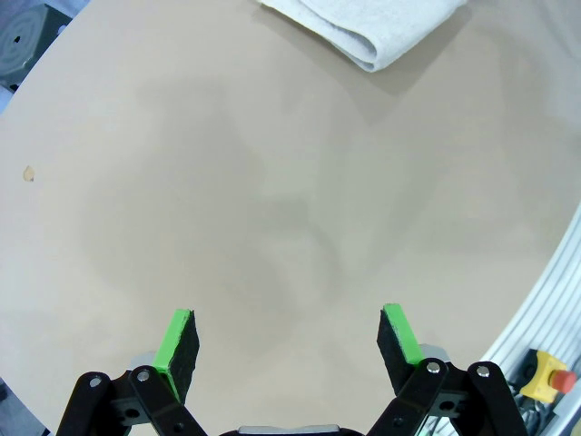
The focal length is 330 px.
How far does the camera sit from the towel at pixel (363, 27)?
11 inches

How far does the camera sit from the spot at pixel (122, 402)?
3 inches

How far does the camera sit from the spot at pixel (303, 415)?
11 inches

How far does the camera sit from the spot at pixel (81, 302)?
11 inches

